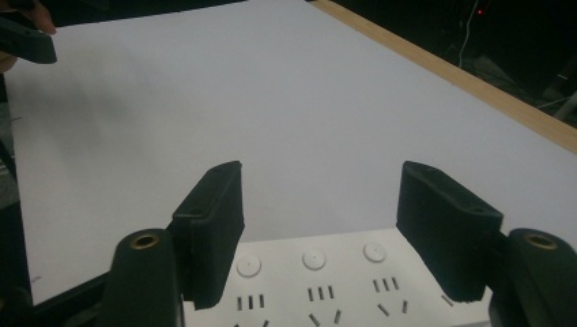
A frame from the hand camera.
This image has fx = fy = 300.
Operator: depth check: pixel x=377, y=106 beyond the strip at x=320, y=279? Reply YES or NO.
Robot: YES
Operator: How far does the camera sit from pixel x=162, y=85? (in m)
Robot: The z-distance from the camera to pixel x=162, y=85 is 0.372 m.
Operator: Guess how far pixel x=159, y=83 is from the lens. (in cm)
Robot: Along the camera's viewing axis, pixel x=159, y=83 is 37.3 cm out.
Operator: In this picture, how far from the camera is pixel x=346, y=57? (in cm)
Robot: Pixel x=346, y=57 is at a depth of 46.7 cm.
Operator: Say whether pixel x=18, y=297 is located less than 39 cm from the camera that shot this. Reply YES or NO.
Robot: YES
